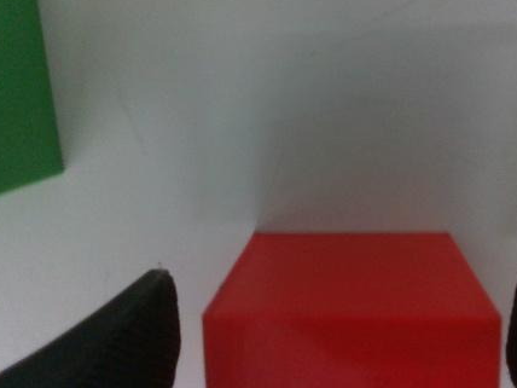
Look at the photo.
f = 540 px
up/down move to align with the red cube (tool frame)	Up: 0.7 in
